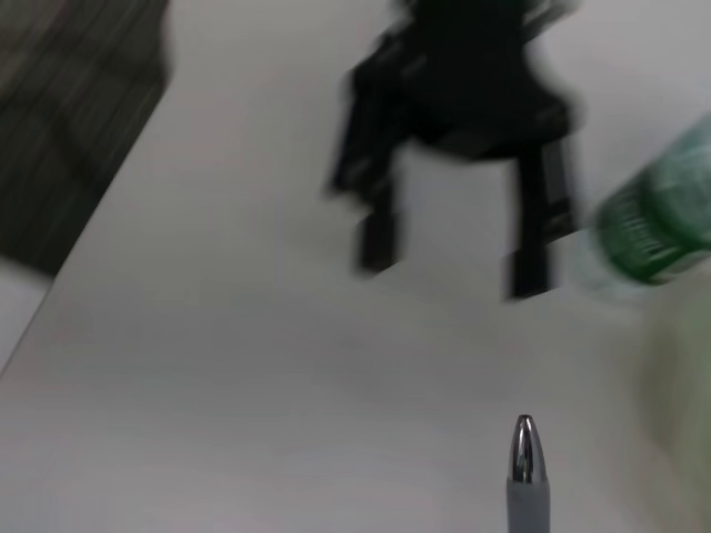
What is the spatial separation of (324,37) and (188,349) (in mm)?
221

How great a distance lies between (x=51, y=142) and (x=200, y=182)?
0.96m

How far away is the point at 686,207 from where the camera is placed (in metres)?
0.32

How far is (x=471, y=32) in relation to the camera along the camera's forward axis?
0.846ft

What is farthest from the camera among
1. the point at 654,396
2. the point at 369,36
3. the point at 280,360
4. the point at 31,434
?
the point at 369,36

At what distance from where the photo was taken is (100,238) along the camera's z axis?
339 mm

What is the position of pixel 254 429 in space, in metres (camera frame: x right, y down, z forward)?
(-0.051, 0.076, 0.320)

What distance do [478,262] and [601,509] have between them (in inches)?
5.73

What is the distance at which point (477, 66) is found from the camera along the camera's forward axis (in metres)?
0.25

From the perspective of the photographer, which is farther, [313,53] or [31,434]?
[313,53]

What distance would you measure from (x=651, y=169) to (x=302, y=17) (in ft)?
0.77

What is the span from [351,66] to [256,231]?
5.33 inches

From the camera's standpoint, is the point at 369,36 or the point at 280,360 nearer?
the point at 280,360

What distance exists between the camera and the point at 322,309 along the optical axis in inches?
13.98

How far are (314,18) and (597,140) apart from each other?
0.20 meters

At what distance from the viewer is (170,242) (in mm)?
348

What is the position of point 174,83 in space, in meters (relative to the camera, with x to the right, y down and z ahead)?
(-0.108, -0.106, 0.387)

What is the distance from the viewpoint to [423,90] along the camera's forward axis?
0.24 metres

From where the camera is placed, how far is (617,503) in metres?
0.35

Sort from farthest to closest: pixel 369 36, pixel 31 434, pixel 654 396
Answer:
pixel 369 36, pixel 654 396, pixel 31 434

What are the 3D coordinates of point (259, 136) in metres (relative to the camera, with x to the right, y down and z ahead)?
(-0.060, -0.076, 0.389)

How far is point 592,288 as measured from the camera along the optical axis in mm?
390

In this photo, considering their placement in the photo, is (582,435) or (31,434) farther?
(582,435)
